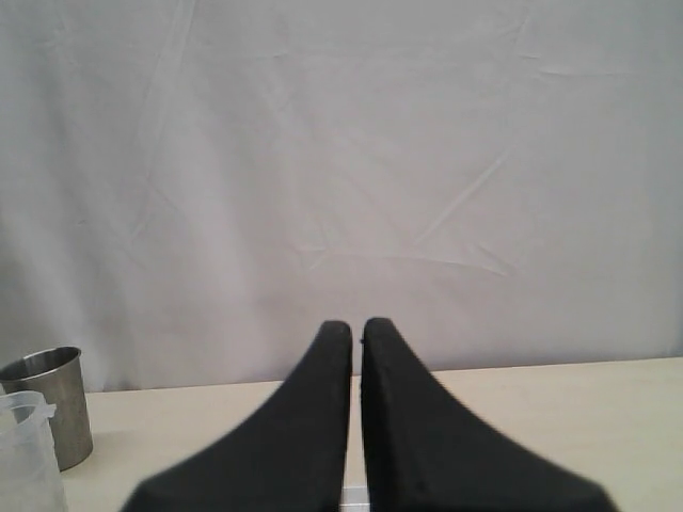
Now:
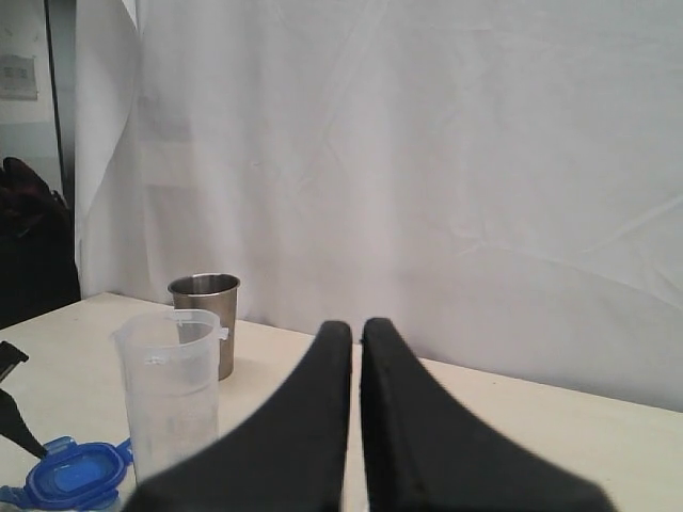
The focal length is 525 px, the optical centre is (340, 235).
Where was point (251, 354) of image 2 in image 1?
[111, 426]
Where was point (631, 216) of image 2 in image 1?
[446, 201]
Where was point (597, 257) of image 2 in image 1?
[427, 244]
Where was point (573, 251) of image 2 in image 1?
[407, 243]
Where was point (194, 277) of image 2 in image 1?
[26, 359]
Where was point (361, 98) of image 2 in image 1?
[179, 136]
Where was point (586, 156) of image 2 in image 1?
[397, 156]
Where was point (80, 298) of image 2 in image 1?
out of view
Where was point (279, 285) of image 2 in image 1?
[133, 344]
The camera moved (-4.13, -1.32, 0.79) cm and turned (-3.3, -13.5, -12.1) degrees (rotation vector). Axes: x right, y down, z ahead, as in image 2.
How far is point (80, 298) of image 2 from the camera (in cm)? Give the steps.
Match in image 1: out of view, so can't triangulate
Depth by eye ~ 100.9 cm
